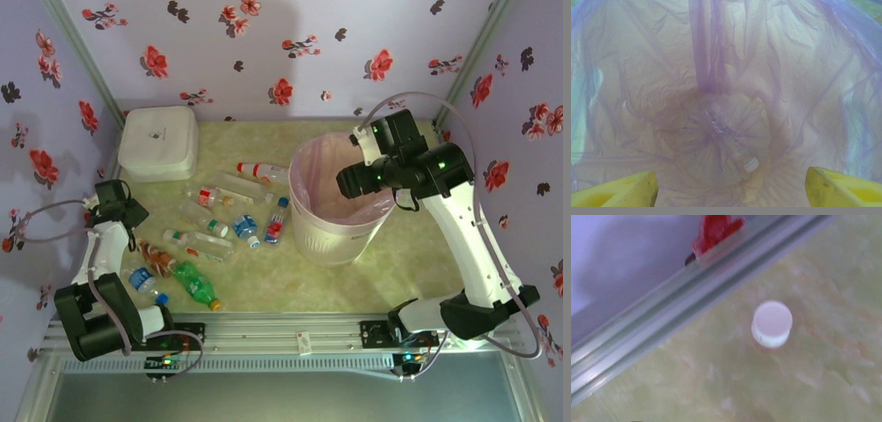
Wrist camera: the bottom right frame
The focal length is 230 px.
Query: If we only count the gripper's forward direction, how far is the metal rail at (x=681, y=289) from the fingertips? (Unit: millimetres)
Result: 140 mm
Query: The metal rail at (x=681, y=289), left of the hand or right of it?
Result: Left
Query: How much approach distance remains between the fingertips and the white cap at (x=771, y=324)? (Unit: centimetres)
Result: 6.7 cm
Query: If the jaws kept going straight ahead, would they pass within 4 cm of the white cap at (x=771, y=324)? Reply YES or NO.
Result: YES
